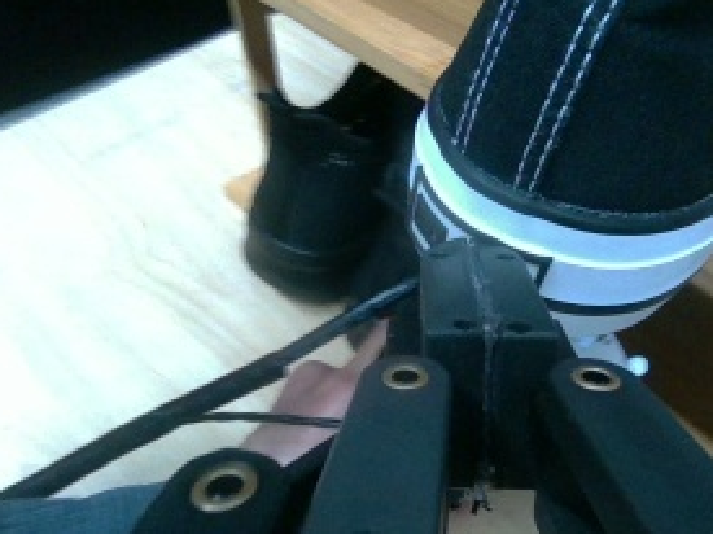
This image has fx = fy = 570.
**Question:** 10 cm — is the point at x=628, y=408 closer than that to the camera? (yes/no)
**Answer:** yes

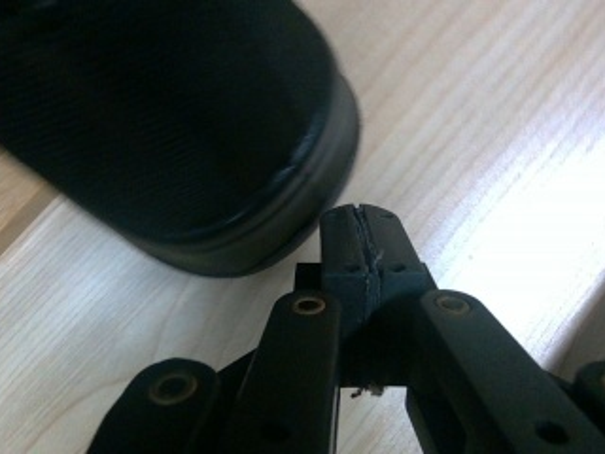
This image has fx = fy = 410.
**Question:** 20 cm — is the point at x=500, y=74 closer than that to the camera? (yes/no)
**Answer:** yes

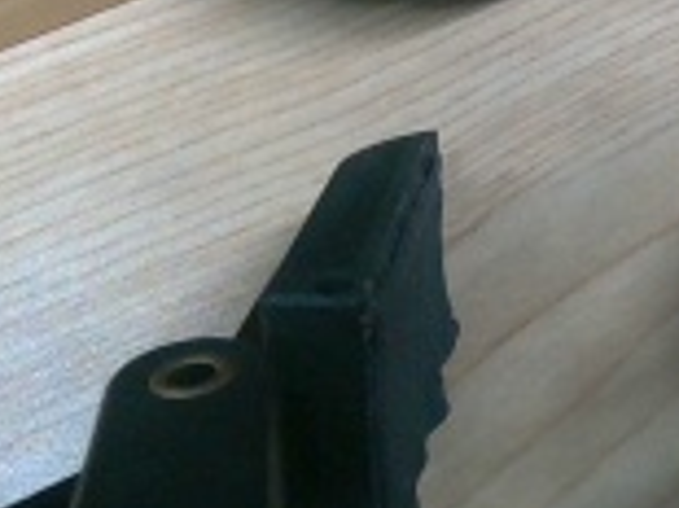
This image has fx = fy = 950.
**Question:** 9 cm — is the point at x=59, y=116 closer than that to the camera? (yes/no)
**Answer:** no

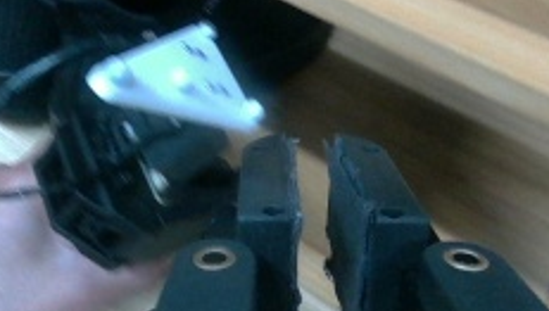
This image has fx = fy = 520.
**Question:** 10 cm — is the point at x=367, y=20 closer than that to the camera? (yes/no)
**Answer:** no

